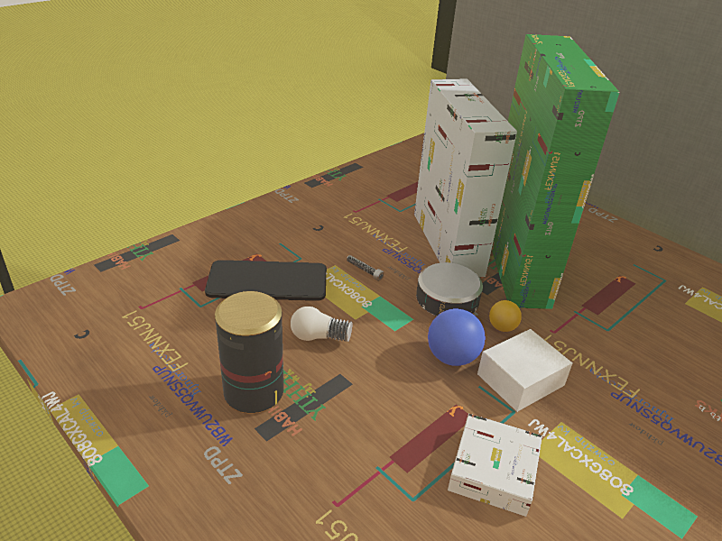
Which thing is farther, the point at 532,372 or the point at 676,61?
the point at 676,61

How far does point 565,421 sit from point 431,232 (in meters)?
0.355

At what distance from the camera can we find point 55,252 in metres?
2.114

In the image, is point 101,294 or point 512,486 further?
point 101,294

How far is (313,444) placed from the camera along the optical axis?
2.149ft

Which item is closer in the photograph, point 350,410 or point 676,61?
point 350,410

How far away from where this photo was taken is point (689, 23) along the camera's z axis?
906 mm

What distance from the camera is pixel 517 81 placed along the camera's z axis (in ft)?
2.787

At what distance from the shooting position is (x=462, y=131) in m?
0.794

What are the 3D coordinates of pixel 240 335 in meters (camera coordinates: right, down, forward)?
(-0.116, 0.063, 0.609)

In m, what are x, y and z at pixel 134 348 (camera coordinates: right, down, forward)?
(-0.268, 0.092, 0.751)

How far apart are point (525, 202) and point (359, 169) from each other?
0.415m

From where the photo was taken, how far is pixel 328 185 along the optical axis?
1.087 metres

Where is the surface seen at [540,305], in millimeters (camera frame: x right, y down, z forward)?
(239, 46, 847)

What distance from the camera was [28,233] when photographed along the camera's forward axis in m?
2.192

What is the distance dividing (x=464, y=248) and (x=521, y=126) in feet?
0.575

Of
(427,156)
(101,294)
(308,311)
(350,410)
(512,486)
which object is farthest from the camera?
(427,156)

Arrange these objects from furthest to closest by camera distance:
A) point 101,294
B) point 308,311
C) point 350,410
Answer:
point 101,294
point 308,311
point 350,410

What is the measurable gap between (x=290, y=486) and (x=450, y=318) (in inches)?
10.09

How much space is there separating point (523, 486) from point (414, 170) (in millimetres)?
673

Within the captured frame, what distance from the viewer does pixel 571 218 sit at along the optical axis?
30.12 inches

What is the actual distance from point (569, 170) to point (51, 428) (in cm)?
137.9

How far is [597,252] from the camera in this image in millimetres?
968
